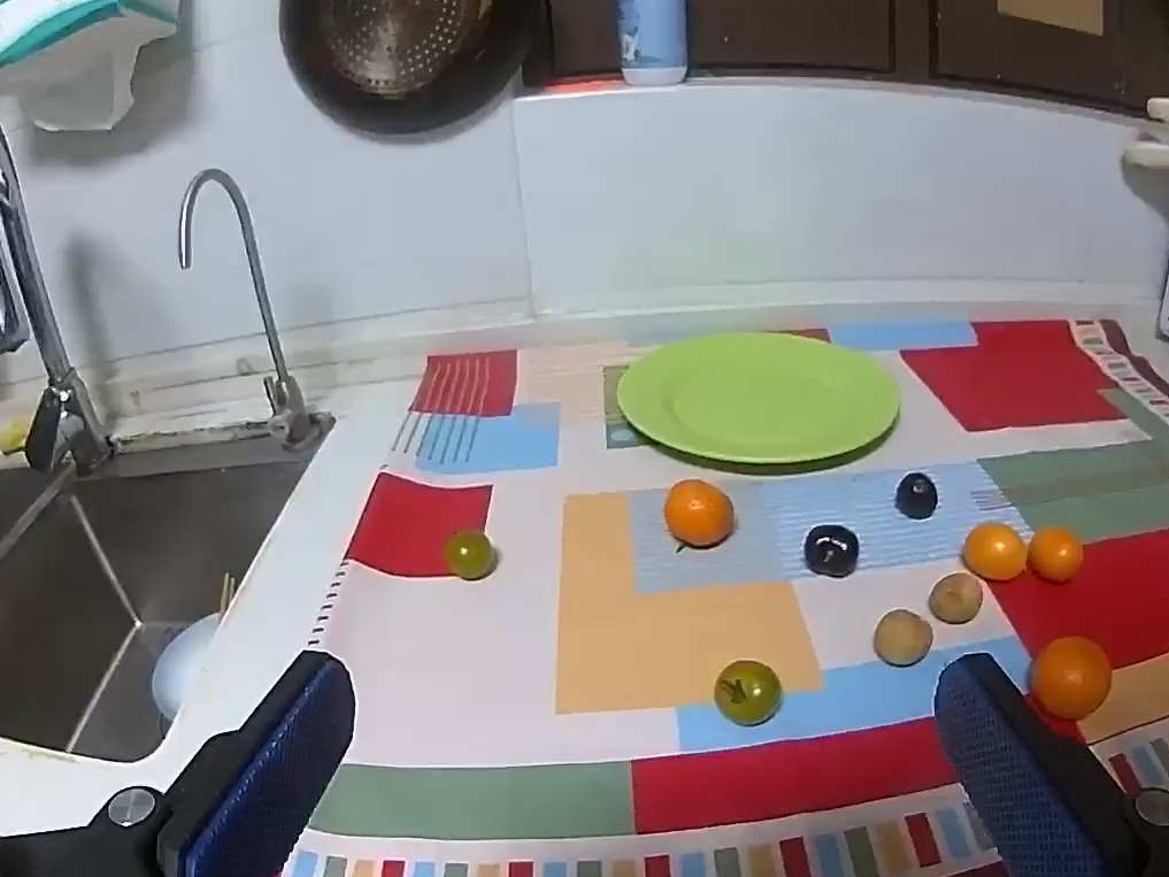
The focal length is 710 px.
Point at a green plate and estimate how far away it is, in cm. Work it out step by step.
Location: (745, 400)
Opposite edges: (617, 399), (899, 399)
Size in the image = 899 - 617 = 282 px
Actual size ≈ 21.7 cm
Distance = focal length · actual size / size in the image = 710 · 21.7 / 282 = 54.6 cm
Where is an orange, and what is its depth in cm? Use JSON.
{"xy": [700, 514], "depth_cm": 39.2}
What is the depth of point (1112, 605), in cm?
33.3
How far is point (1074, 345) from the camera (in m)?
0.62
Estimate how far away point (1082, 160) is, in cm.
57.7
